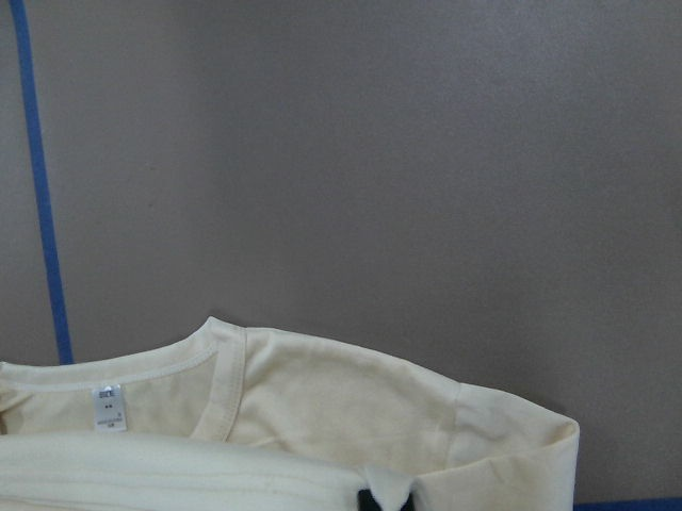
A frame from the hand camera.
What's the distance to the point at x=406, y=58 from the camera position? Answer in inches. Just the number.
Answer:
9.9
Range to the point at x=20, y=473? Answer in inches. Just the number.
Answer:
9.4
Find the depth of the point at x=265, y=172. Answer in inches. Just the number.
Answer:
10.6
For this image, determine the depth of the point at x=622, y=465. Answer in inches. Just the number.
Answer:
8.7
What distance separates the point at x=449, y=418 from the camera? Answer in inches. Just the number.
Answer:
9.2
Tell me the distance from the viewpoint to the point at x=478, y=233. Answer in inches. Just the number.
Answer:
9.4
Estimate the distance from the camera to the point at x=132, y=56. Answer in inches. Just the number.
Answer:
11.5
